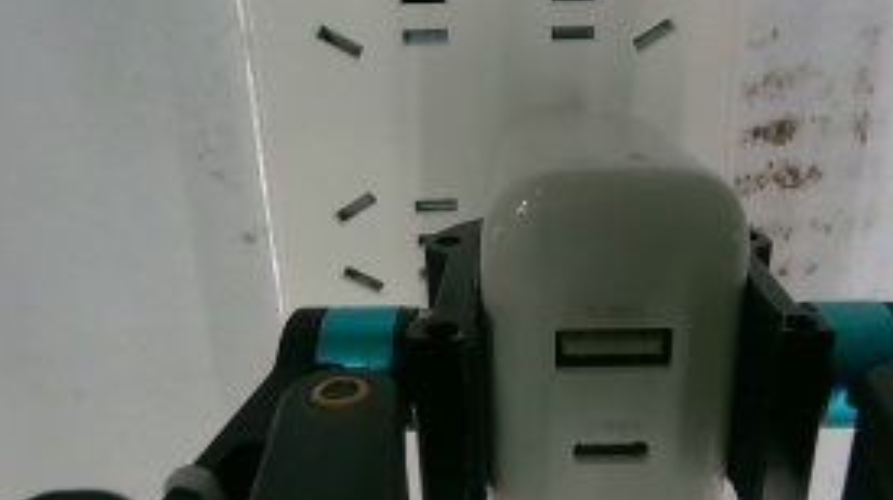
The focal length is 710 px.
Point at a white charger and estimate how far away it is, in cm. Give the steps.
Pixel: (615, 232)
Edge pixels: (491, 336), (735, 336)
Size in the image = 735 − 491 = 244 px
Real size ≈ 3.1 cm
Distance from the camera = focal length × real size ÷ size in the image = 710 × 3.1 ÷ 244 = 9.0 cm
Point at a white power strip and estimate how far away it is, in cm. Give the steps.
Pixel: (459, 11)
Edge pixels: (258, 99), (732, 99)
Size in the image = 732 − 258 = 474 px
Real size ≈ 8.4 cm
Distance from the camera = focal length × real size ÷ size in the image = 710 × 8.4 ÷ 474 = 12.6 cm
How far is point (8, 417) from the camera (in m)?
0.162
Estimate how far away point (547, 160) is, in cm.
8.6
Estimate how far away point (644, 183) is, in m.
0.082
